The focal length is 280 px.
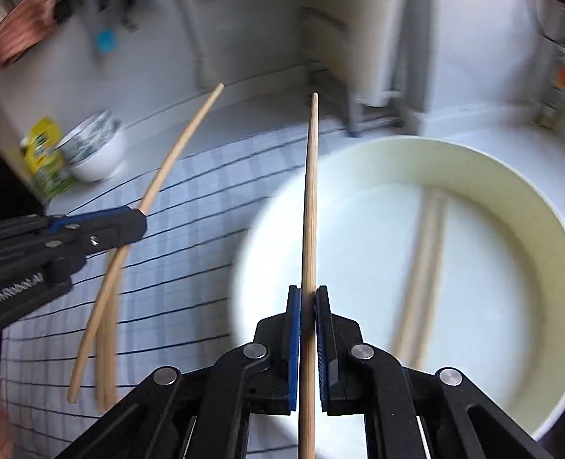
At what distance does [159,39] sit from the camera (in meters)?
0.394

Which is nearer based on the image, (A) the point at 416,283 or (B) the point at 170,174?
(A) the point at 416,283

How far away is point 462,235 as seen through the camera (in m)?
0.236

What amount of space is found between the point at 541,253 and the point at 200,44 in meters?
0.590

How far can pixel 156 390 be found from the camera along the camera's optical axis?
59 millimetres

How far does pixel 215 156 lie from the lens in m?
0.389

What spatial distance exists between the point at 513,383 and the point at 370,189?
0.242m

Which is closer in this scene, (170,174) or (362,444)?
(362,444)

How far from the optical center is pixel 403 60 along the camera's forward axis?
0.979 feet

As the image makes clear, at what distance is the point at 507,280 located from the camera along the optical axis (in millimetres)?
199

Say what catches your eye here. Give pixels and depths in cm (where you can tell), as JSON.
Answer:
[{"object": "green-yellow packet", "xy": [43, 157]}, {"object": "patterned white bowl", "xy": [95, 147], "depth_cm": 40.0}]

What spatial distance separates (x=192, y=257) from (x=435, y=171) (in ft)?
0.950

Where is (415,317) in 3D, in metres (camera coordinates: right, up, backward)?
(0.108, -0.073, -0.206)

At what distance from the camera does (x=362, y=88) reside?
30.6 centimetres

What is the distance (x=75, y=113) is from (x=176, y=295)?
1.554ft

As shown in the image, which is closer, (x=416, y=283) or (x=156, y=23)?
(x=416, y=283)

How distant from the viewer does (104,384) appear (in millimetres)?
241

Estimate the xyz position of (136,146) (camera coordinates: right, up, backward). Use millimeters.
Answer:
(-312, 174, -525)
